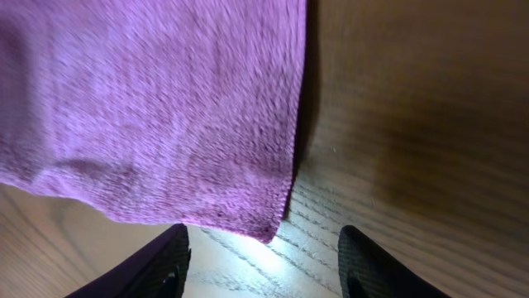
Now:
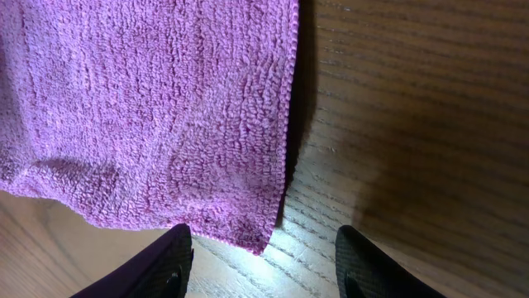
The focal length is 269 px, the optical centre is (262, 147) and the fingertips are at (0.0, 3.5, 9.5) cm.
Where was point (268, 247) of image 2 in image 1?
[275, 239]
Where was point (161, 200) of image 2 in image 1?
[180, 195]
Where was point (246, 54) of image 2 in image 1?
[259, 66]
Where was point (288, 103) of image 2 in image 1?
[295, 108]
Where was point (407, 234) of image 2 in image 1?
[398, 222]
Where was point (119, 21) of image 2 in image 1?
[142, 34]
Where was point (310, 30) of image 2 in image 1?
[314, 47]
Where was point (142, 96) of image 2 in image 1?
[162, 102]
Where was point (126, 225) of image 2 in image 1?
[145, 219]
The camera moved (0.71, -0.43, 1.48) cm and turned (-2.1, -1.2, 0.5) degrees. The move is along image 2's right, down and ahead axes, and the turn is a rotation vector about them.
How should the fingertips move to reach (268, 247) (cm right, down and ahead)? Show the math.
In image 1: (275, 239)
Lens distortion: small
Without the rotation = (275, 239) rotated by (2.1, 1.2, -0.5) degrees = (281, 228)
Shift in y = 228 - 247 = -19 px
Pixels from centre = 228 - 147 = 81 px
Depth = (focal length × move down - pixels from centre × move ahead) / shift = (269 × (-0.43) - 81 × 1.48) / (-19) = (-115.67 - 119.88) / (-19) = -235.55 / (-19) = 12.4 cm
Right of the camera = (x - centre x) × depth / focal length = (268 - 262) × 12.4 / 269 = 0.3 cm
Down from the camera = (y - centre y) × depth / focal length = (247 - 147) × 12.4 / 269 = 4.6 cm
Offset = (right, down, depth) - fingertips = (0.3, 4.6, 12.4) - (0.0, 3.5, 9.5) = (0.3, 1.1, 2.9) cm
Between the fingers? no
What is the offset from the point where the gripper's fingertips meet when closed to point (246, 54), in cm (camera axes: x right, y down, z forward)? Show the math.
In image 1: (259, 66)
Lens distortion: small
Without the rotation = (259, 66) rotated by (2.1, 1.2, -0.5) degrees = (264, 55)
Shift in x = 264 - 246 = 18 px
Pixels from centre = 264 - 262 = 2 px
Depth = (focal length × move right - pixels from centre × move ahead) / shift = (269 × 0.71 - 2 × 1.48) / 18 = (190.99 - 2.96) / 18 = 188.03 / 18 = 10.4 cm
Right of the camera = (x - centre x) × depth / focal length = (246 - 262) × 10.4 / 269 = -0.6 cm
Down from the camera = (y - centre y) × depth / focal length = (54 - 147) × 10.4 / 269 = -3.6 cm
Offset = (right, down, depth) - fingertips = (-0.6, -3.6, 10.4) - (0.0, 3.5, 9.5) = (-0.6, -7.1, 0.9) cm
Between the fingers? no
